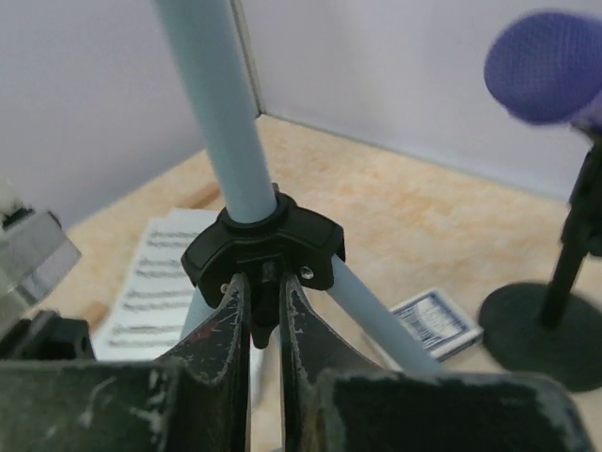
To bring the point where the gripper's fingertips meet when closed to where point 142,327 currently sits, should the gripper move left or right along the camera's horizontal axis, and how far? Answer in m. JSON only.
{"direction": "left", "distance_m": 0.175}

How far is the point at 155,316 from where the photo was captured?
477mm

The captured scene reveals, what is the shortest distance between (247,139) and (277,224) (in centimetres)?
3.3

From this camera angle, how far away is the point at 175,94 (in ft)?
2.51

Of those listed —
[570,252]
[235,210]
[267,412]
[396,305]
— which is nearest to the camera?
[235,210]

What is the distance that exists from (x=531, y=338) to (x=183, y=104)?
2.271ft

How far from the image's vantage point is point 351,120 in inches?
28.53

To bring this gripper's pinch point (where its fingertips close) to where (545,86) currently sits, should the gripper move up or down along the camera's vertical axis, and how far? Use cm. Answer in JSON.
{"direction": "up", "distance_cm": 8.1}

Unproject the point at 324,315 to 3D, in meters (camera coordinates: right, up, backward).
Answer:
(0.024, -0.097, -0.442)

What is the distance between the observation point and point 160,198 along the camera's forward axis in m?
0.68

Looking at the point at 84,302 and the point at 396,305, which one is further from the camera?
the point at 84,302

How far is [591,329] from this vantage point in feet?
1.19

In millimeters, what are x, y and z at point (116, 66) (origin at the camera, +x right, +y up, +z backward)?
(-314, 271, -673)

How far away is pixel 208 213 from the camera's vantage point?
24.07 inches

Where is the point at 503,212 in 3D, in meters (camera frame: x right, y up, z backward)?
(0.252, 0.017, -0.518)

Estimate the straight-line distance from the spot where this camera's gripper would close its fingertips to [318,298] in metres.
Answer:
0.32

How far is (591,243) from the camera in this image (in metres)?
0.28

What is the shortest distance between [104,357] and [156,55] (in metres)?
0.53

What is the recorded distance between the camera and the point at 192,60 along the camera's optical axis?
11.6 cm

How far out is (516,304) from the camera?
39.4 cm

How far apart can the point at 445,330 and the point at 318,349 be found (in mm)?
334

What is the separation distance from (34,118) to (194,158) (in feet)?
0.88

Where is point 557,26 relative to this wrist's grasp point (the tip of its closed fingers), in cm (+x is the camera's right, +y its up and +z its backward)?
(11.6, 10.2, -2.1)

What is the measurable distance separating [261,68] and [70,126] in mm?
383

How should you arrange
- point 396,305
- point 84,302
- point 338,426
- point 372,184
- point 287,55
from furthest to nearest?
point 287,55 > point 372,184 > point 84,302 > point 396,305 > point 338,426

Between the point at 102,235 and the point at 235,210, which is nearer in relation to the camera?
the point at 235,210

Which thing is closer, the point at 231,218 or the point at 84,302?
the point at 231,218
